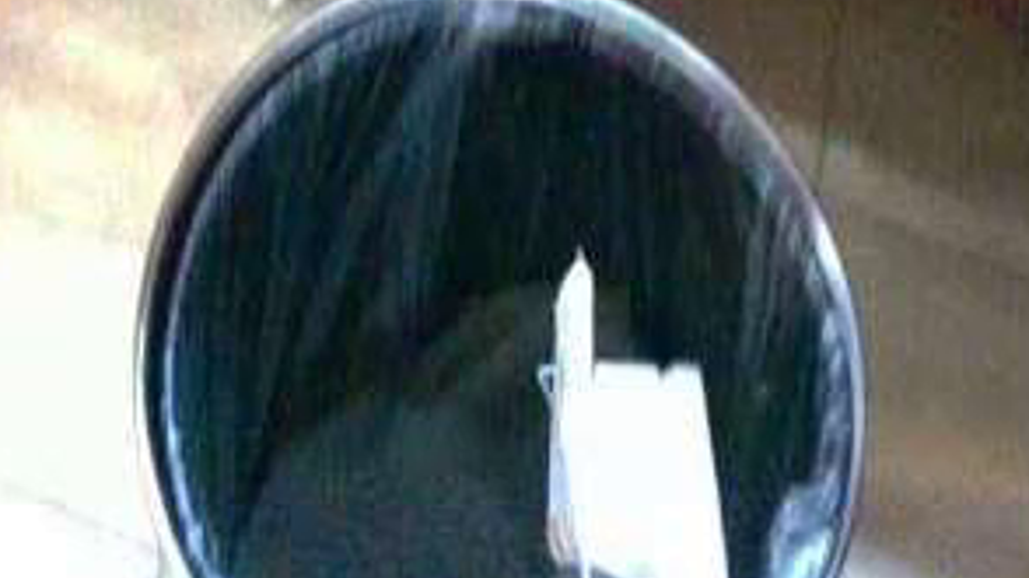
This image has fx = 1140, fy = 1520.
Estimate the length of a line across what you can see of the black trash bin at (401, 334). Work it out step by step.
True span ~ 22.7 cm
Edge pixels: (143, 387), (832, 248)
Apparent span = sqrt((832 - 143)**2 + (387 - 248)**2) = 703 px
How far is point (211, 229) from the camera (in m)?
0.382
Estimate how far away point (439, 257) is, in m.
0.502
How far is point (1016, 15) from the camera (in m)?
0.556
